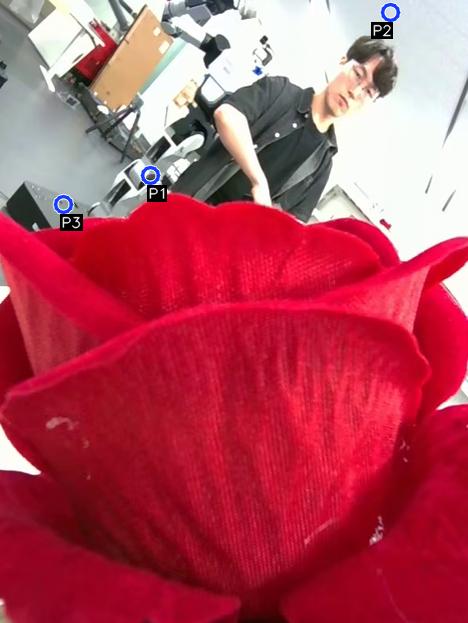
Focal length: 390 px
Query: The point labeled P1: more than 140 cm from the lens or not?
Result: yep
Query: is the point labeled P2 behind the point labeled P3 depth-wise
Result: yep
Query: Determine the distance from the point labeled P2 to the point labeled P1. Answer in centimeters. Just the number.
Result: 287
